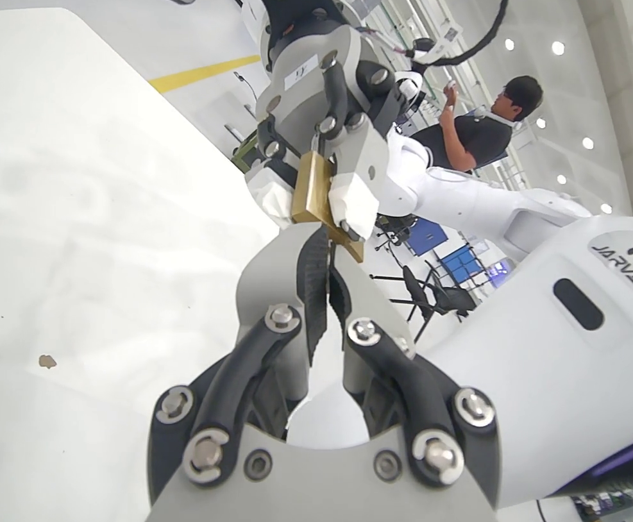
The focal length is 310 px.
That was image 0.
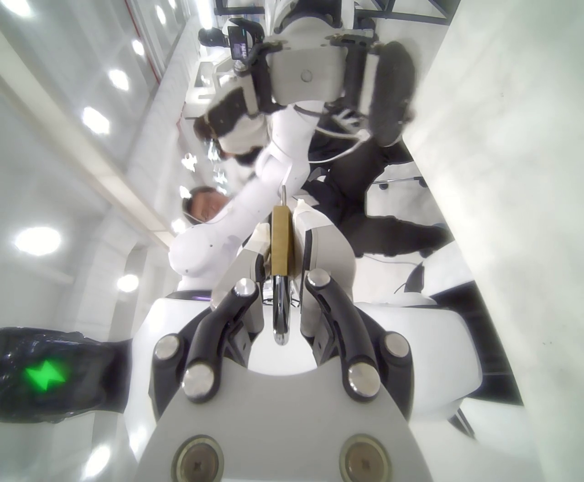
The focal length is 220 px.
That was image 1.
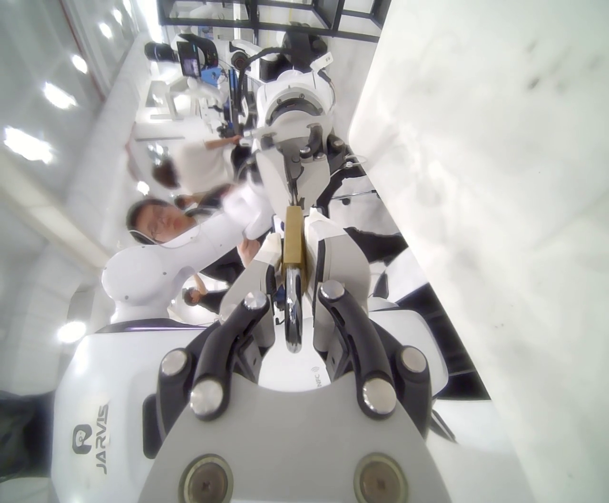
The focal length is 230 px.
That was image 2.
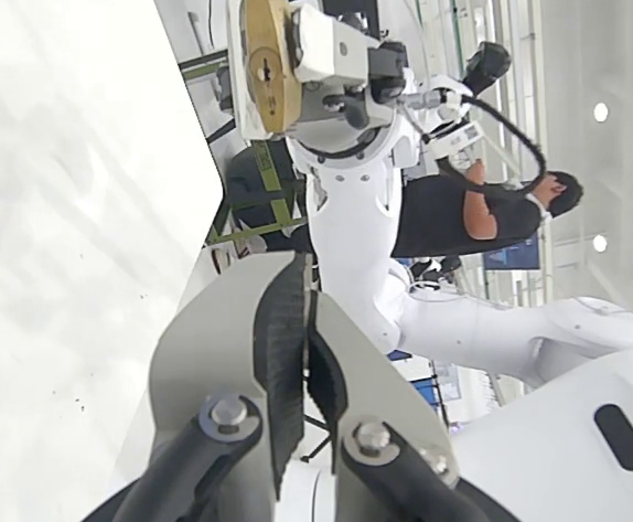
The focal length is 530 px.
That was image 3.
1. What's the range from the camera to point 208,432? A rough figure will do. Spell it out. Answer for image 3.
eighty-five millimetres
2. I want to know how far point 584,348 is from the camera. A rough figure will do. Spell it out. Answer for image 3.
five hundred sixty-nine millimetres
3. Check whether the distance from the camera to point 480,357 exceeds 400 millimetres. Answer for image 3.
yep
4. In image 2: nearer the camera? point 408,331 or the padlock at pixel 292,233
the padlock at pixel 292,233
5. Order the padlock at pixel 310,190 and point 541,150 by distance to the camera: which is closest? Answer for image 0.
the padlock at pixel 310,190
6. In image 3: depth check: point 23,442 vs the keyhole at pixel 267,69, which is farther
point 23,442
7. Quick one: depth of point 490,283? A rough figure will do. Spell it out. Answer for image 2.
two hundred fifty-four millimetres
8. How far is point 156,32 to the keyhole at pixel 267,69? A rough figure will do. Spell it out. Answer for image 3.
six hundred seventeen millimetres
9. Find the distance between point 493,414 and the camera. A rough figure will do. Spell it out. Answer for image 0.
sixty-nine millimetres
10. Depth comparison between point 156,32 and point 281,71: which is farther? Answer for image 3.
point 156,32
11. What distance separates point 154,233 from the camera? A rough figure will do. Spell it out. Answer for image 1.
four thousand five hundred eighty-eight millimetres
